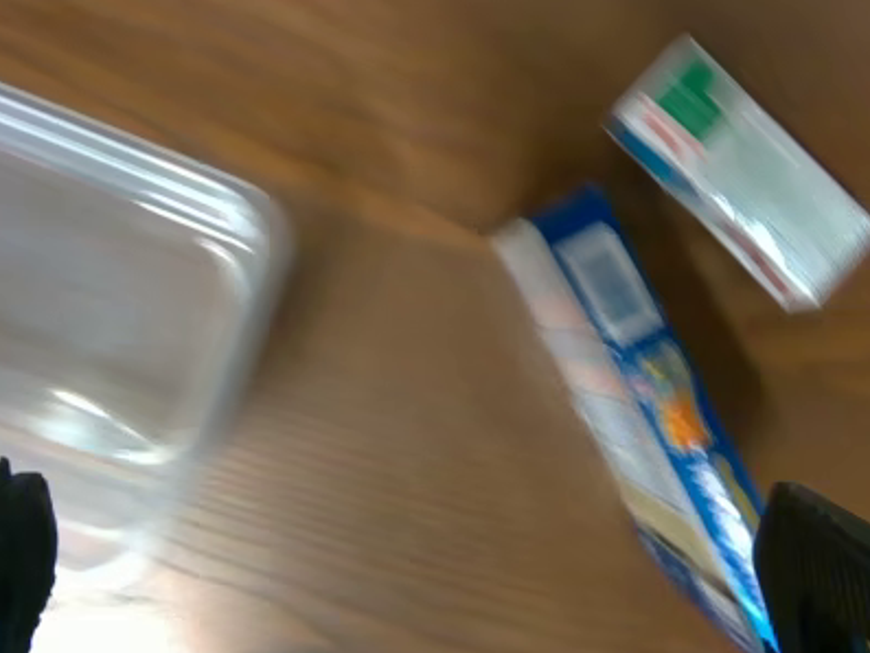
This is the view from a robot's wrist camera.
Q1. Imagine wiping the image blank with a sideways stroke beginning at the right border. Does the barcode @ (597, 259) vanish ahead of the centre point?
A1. Yes

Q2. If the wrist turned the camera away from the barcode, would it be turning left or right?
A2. Left

